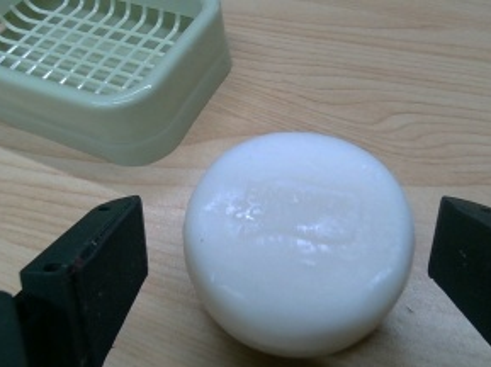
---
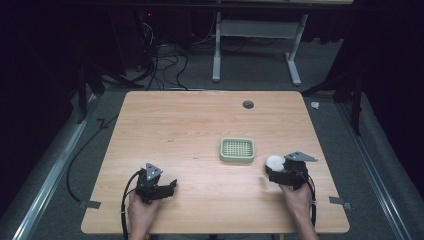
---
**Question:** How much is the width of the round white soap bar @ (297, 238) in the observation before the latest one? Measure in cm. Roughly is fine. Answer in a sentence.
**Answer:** A grasp on the round white soap bar @ (297, 238) in the observation before the latest one requires a jaw opening of about 6 cm.

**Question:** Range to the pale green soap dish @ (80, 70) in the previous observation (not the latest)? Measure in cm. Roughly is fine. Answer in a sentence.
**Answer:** The distance from the camera to the pale green soap dish @ (80, 70) in the previous observation (not the latest) is 17 cm.

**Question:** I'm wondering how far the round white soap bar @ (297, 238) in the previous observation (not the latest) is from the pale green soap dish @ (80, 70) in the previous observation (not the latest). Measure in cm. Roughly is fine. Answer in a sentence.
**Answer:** The segment joining the pale green soap dish @ (80, 70) in the previous observation (not the latest) and the round white soap bar @ (297, 238) in the previous observation (not the latest) has a length of 14 cm.

